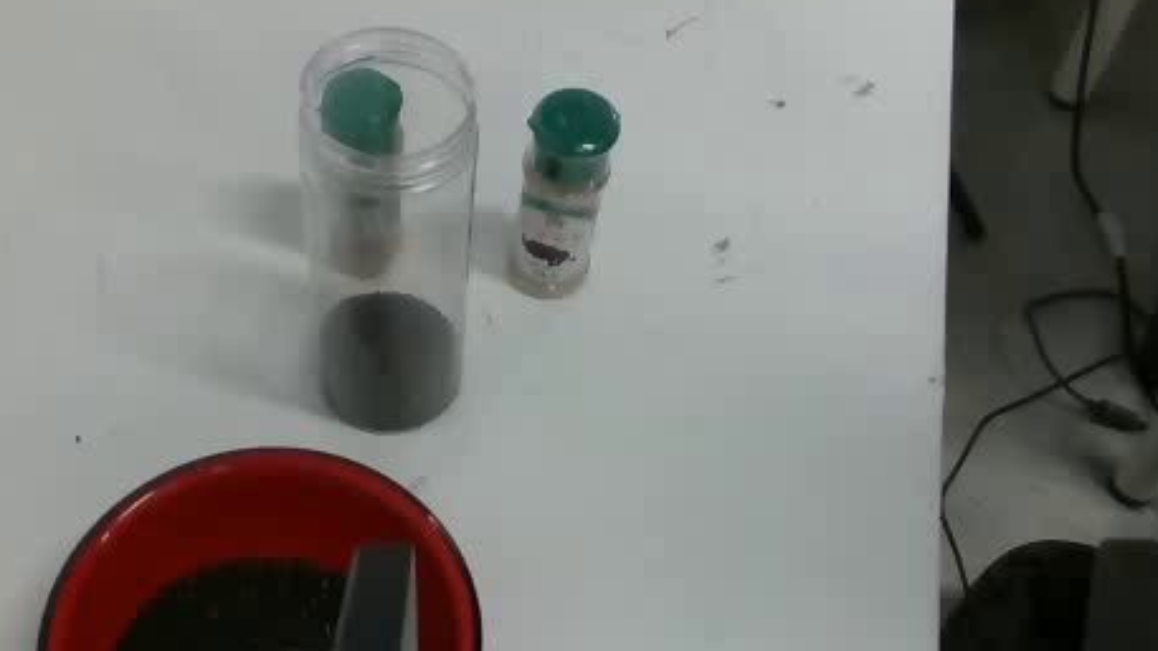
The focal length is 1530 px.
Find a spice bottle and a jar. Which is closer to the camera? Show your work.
Spice bottle: at (566, 193), depth ≈ 64.6 cm
Jar: at (388, 239), depth ≈ 55.0 cm
Comparison: 55.0 < 64.6
Closer: jar
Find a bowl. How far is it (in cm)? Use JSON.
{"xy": [100, 571], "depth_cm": 56.9}
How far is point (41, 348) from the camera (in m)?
0.677
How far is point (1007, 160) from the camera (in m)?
1.532
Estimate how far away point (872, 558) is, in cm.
64.6
